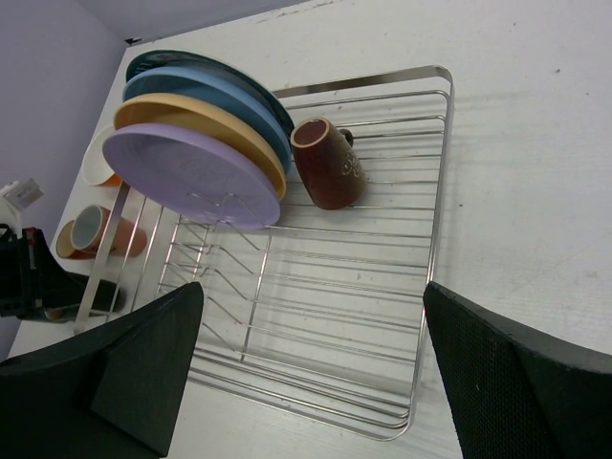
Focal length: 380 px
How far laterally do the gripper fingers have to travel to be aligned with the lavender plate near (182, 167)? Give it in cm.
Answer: left: 14.7
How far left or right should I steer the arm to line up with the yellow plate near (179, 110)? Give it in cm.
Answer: left: 12.2
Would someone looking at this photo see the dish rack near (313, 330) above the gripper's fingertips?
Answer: no
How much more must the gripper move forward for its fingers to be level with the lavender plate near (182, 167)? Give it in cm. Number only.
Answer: 24.6
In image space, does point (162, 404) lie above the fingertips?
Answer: no
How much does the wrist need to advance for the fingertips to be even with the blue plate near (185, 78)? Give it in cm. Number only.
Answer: 24.6
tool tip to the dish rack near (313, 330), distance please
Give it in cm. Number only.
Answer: 28.3
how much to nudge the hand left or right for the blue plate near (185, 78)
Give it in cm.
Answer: left: 11.6
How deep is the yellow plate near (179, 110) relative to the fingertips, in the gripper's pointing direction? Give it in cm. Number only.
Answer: 22.4
